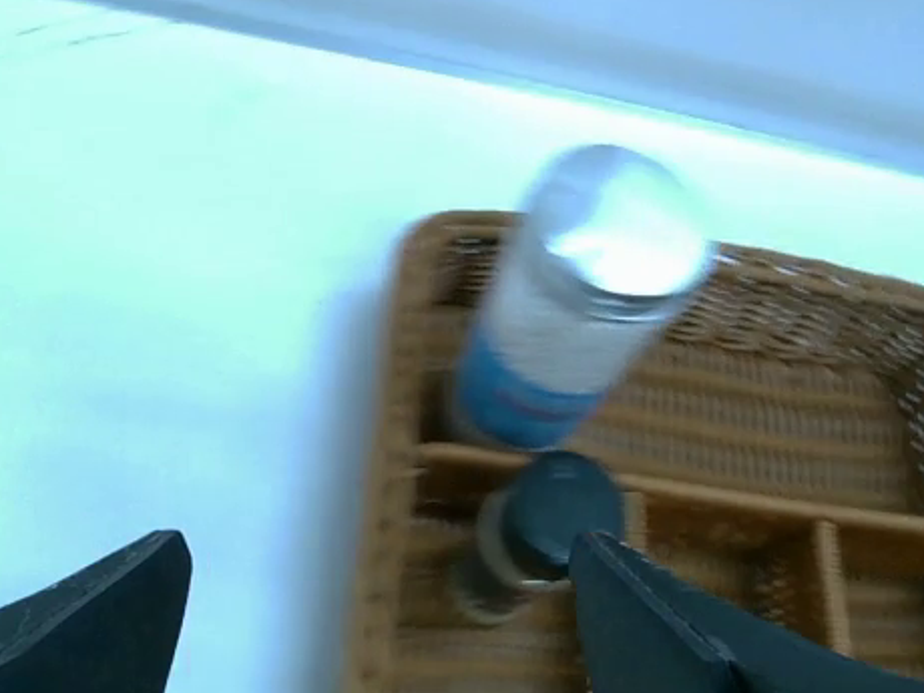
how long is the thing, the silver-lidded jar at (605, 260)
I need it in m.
0.120

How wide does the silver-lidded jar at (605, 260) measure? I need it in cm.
5.6

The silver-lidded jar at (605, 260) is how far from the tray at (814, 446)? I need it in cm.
22.6

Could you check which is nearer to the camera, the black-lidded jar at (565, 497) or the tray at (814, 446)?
black-lidded jar

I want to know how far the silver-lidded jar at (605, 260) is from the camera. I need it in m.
0.231

